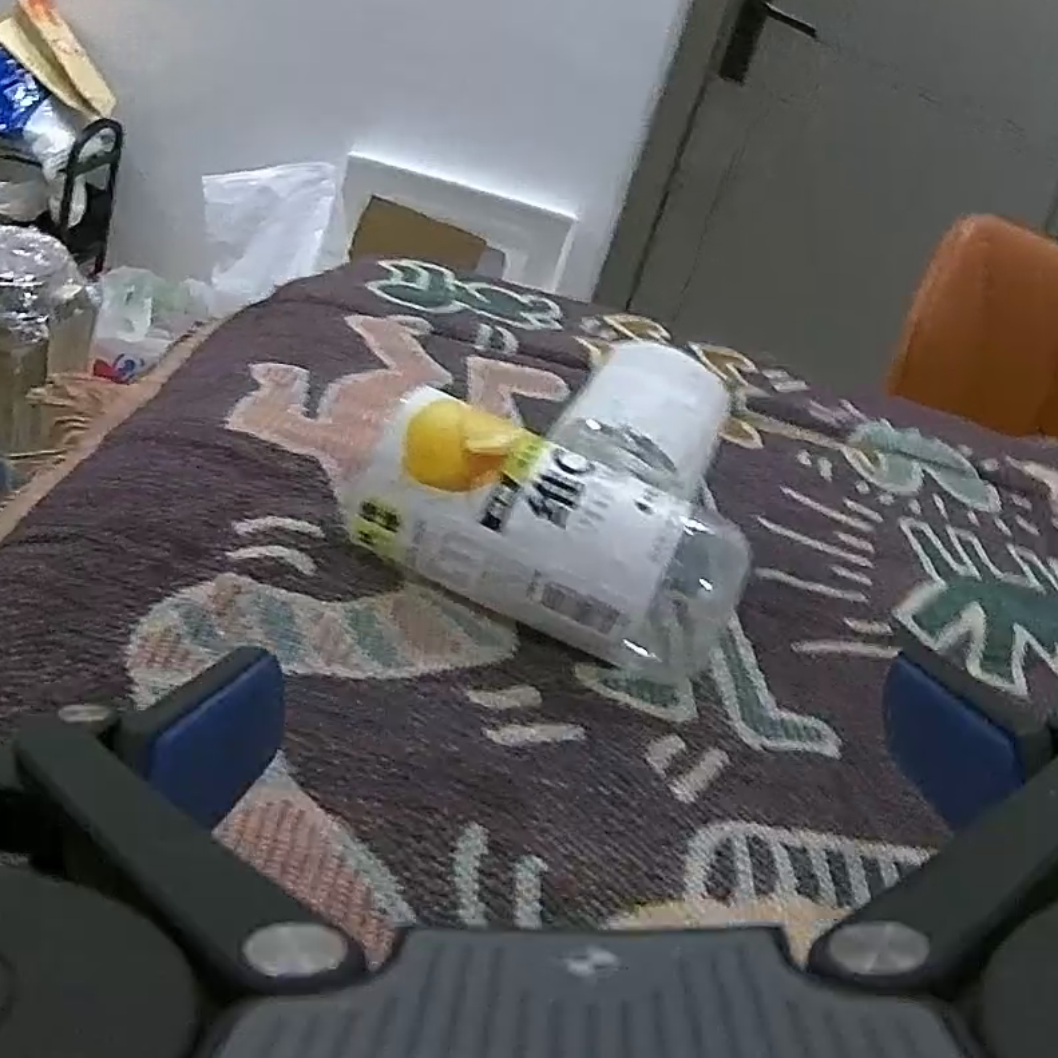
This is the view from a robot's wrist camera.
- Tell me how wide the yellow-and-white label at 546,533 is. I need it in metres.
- ~0.057 m
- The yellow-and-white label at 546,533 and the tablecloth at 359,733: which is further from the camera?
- the yellow-and-white label
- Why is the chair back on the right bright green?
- It isn't green; the chair back on the right is orange.
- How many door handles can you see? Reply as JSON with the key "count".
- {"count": 1}
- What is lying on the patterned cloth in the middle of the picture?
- A clear plastic bottle with a label
